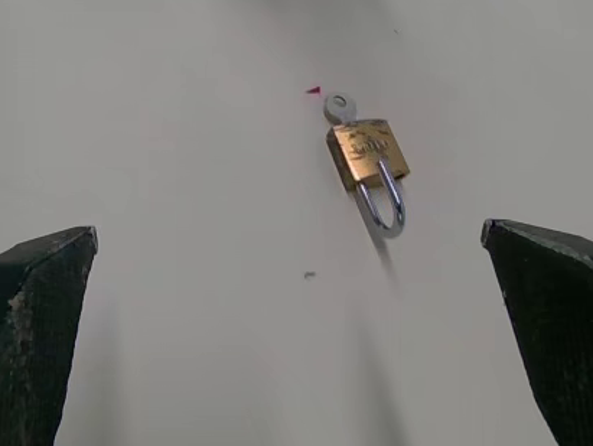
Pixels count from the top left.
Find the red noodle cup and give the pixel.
no red noodle cup visible
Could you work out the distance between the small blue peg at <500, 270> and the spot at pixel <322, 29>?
no small blue peg in view
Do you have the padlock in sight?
yes
